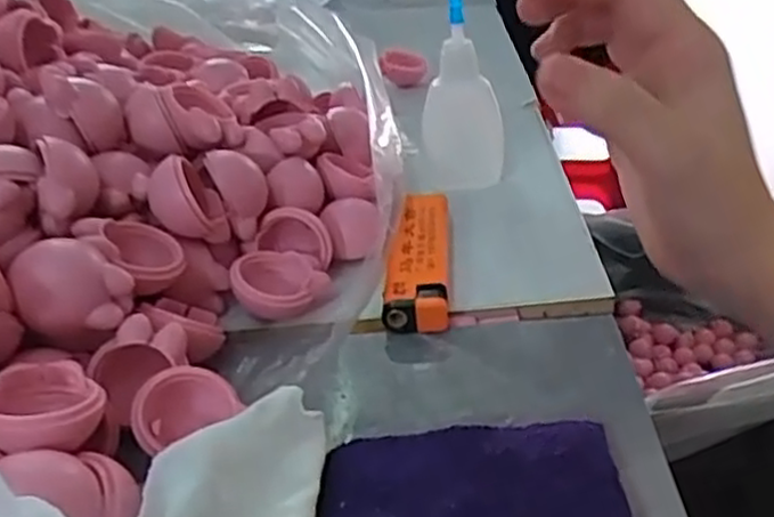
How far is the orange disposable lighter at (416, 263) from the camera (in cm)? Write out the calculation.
Edge pixels: (420, 194), (416, 333)
Actual size ≈ 5.4 cm
Size in pixels = √((420 − 416)² + (333 − 194)²) = 139 px
Focal length ≈ 810 px
Depth = focal length × actual size / size in pixels = 810 × 5.4 / 139 = 31.5 cm
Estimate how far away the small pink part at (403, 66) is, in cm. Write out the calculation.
Edge pixels: (380, 67), (427, 67)
Actual size ≈ 2.9 cm
Size in pixels = 427 − 380 = 47 px
Depth = focal length × actual size / size in pixels = 810 × 2.9 / 47 = 50.0 cm
